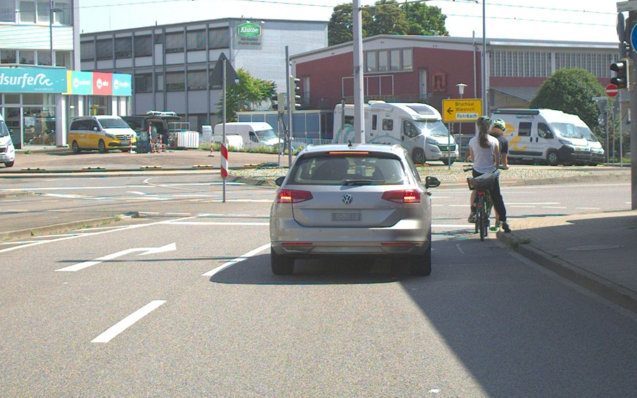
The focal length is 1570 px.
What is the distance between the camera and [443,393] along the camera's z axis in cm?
947

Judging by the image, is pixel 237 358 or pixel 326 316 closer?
pixel 237 358

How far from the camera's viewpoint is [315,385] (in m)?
9.88

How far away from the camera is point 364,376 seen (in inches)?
401

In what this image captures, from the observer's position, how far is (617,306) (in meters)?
14.5

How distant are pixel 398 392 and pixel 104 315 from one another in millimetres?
4593

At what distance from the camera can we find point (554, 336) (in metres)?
12.3

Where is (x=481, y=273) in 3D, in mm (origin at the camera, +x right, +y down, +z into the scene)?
(1856, 846, 17860)

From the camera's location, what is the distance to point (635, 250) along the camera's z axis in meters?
19.3

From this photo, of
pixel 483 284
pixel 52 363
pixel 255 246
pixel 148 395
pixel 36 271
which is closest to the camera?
pixel 148 395

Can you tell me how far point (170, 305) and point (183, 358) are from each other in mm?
3546

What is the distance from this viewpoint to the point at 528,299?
49.5ft

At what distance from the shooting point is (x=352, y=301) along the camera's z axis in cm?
1483

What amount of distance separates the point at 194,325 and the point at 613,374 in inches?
155

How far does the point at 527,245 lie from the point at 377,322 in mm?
8328

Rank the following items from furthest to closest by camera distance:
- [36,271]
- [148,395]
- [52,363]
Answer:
1. [36,271]
2. [52,363]
3. [148,395]

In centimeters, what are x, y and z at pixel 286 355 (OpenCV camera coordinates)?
(-23, 111, 1117)

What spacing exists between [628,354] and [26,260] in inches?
414

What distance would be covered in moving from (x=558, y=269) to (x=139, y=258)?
5.30 meters

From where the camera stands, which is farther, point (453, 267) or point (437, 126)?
point (437, 126)

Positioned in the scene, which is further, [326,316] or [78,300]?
[78,300]

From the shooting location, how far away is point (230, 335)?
1233 centimetres

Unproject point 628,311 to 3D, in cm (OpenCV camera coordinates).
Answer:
(279, 100, 1413)
